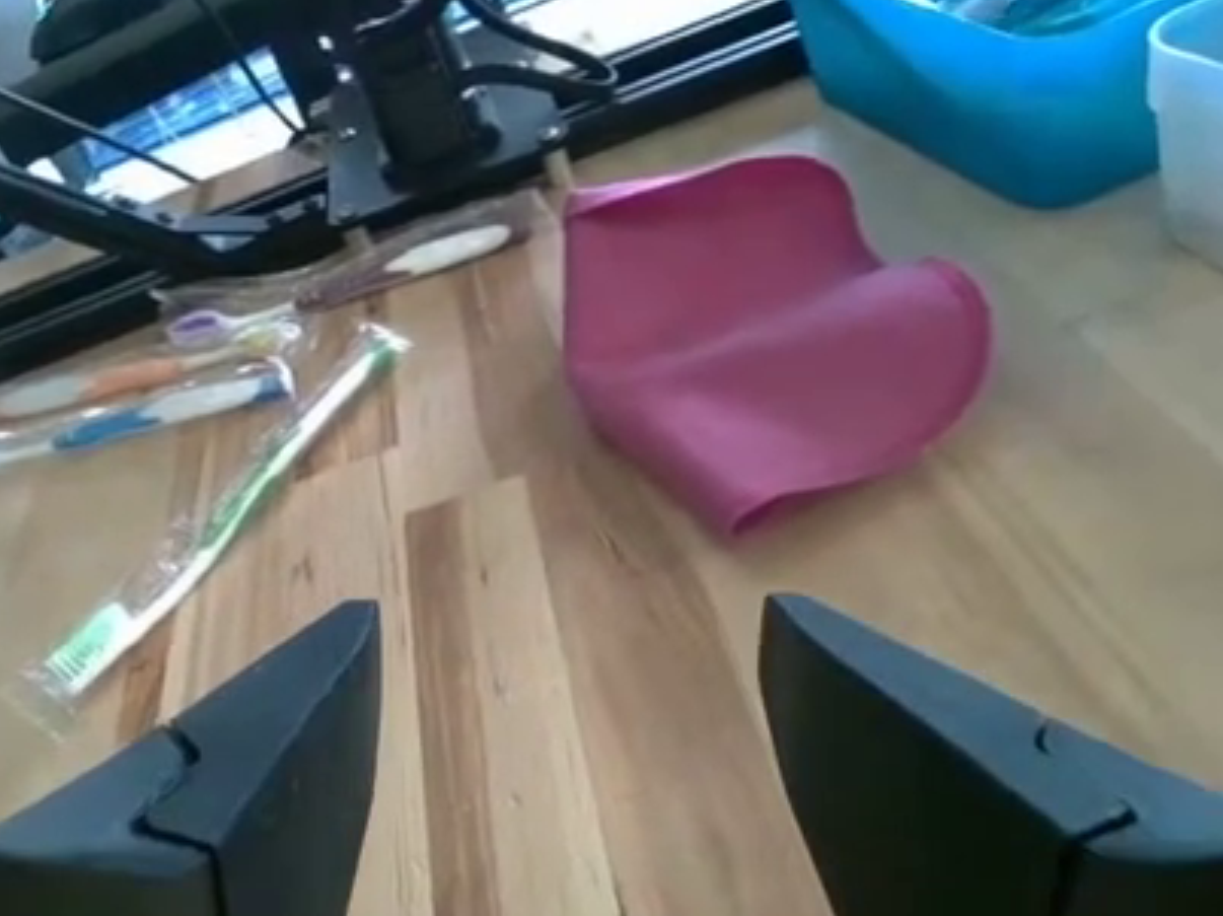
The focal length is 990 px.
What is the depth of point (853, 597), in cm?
25.8
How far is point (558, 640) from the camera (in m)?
0.280
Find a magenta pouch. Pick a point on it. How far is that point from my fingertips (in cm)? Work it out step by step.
Where the fingertips would meet: pixel (589, 629), depth ≈ 10.9 cm
Magenta pouch: pixel (780, 327), depth ≈ 31.2 cm
Ahead = object depth - fingertip depth = 31.2 - 10.9 = 20.3 cm
Right of the fingertips ≈ 8.0 cm
Down from the fingertips ≈ -6.1 cm
Total distance = √(ahead² + right² + down²) = √(20.3² + 8.0² + (-6.1)²) = 22.7 cm
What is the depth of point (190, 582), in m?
0.353
